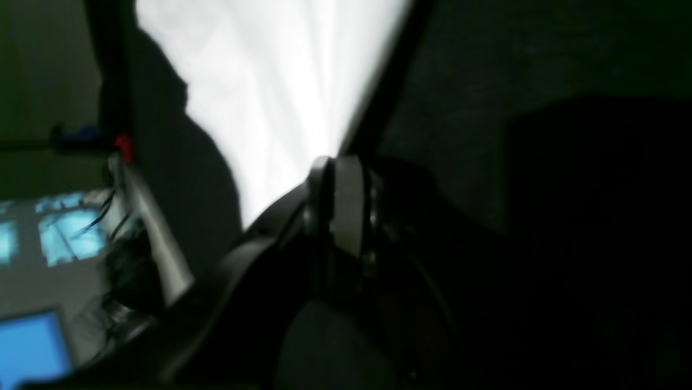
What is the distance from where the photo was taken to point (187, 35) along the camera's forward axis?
0.765 feet

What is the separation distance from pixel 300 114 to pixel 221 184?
11.4 centimetres

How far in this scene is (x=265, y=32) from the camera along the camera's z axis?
0.160 m

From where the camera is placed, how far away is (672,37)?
2.44 inches

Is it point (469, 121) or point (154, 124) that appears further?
point (154, 124)

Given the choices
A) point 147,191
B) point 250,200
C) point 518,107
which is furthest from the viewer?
point 147,191

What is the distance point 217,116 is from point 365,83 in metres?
0.138

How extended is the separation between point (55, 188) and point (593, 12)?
0.795 meters

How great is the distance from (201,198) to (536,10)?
0.265 metres

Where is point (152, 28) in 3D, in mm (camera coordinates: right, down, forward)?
(-167, -143, 287)

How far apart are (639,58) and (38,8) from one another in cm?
68.6

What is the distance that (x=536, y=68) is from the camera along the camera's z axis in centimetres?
8.0

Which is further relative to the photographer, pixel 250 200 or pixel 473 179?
pixel 250 200

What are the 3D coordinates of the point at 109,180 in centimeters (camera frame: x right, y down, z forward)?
(-47.4, -2.9, 65.9)

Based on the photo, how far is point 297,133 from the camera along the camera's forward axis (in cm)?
15.7

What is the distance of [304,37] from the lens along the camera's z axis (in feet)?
0.460

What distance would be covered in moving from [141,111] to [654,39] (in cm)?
44.4

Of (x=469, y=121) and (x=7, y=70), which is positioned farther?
(x=7, y=70)

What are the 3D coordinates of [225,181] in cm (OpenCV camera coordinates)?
(-8.5, -0.9, 23.3)

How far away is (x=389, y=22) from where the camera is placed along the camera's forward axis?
10.7 cm

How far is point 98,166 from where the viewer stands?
0.629 metres

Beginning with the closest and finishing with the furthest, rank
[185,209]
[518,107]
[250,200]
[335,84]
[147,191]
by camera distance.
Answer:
[518,107]
[335,84]
[250,200]
[185,209]
[147,191]

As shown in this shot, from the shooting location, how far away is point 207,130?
0.239 metres
